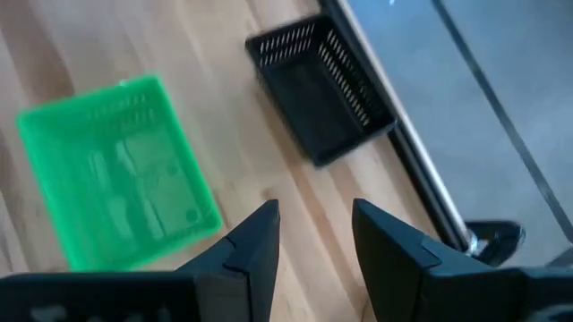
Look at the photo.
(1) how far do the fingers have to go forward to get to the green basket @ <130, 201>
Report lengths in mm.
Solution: 165 millimeters.
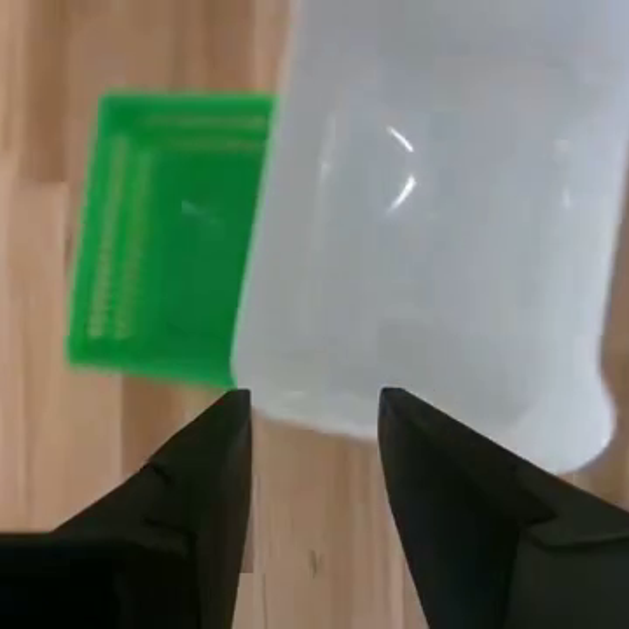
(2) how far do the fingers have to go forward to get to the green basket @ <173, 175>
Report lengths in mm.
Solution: 273 millimeters.
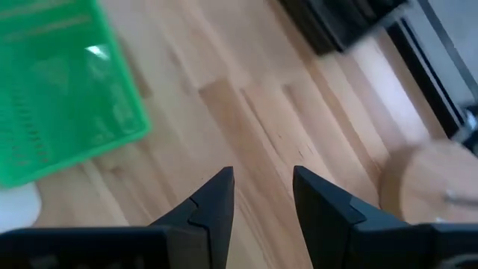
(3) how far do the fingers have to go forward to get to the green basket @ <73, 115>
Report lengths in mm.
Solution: 143 millimeters.
